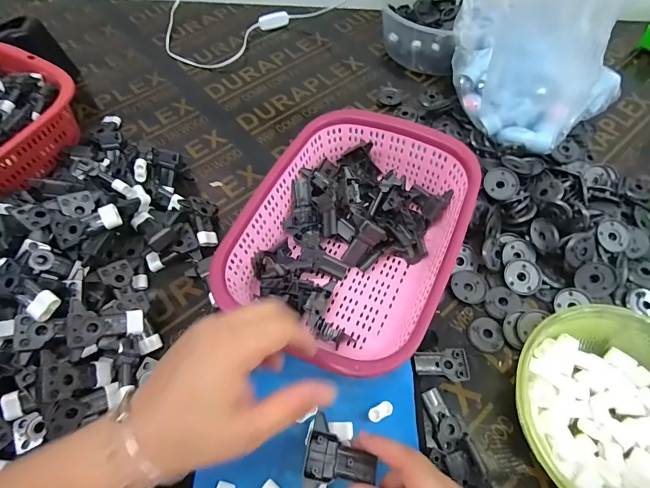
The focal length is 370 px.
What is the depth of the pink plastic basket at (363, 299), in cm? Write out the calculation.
Edges: (444, 133), (310, 363)
Physical size ≈ 31.0 cm
Size in pixels = sqrt((444 - 310)^2 + (363 - 133)^2) = 266 px
Depth = focal length * physical size / size in pixels = 370 * 31.0 / 266 = 43.1 cm
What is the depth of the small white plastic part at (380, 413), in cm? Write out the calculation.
Edges: (368, 418), (392, 404)
Physical size ≈ 2.8 cm
Size in pixels = sqrt((392 - 368)^2 + (418 - 404)^2) = 28 px
Depth = focal length * physical size / size in pixels = 370 * 2.8 / 28 = 37.0 cm
